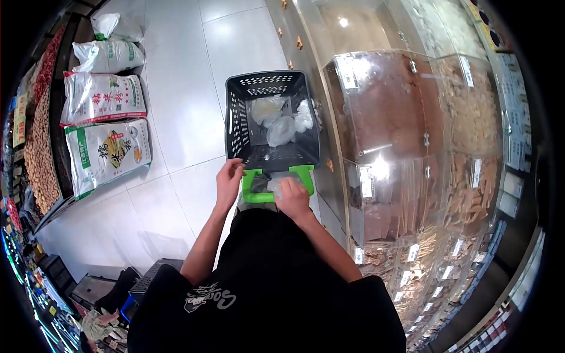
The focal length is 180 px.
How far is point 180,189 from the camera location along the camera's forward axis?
54.95 inches

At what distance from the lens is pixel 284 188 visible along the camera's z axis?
18.77 inches

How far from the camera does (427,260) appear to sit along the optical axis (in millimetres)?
575

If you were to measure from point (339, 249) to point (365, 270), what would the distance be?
48.7cm

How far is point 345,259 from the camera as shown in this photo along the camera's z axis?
1.384ft

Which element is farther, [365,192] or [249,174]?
[249,174]

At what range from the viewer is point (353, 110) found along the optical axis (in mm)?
449

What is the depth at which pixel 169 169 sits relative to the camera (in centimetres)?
134.2

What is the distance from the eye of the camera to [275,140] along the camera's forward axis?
1074 mm

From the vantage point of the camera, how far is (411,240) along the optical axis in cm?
55.6

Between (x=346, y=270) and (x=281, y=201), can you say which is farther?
(x=281, y=201)

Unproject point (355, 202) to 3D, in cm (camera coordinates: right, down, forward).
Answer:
(30.5, 6.0, 62.1)

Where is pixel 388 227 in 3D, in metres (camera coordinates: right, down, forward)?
(0.437, 0.156, 0.573)

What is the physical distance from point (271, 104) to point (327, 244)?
0.89m

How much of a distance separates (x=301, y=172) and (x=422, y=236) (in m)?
0.64

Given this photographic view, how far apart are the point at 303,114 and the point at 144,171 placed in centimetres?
140.7

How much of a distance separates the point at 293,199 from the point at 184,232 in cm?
143.1

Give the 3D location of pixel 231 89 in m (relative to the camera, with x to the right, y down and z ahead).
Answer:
(-0.205, -0.472, 0.774)

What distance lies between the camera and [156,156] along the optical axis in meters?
1.30

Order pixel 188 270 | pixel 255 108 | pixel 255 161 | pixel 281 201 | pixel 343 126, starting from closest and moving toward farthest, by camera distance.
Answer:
pixel 188 270 < pixel 281 201 < pixel 343 126 < pixel 255 161 < pixel 255 108

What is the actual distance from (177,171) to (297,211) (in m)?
1.24

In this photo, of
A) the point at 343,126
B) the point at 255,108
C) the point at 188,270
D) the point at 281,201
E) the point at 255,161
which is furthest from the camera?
the point at 255,108

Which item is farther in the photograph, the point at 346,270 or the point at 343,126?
the point at 343,126
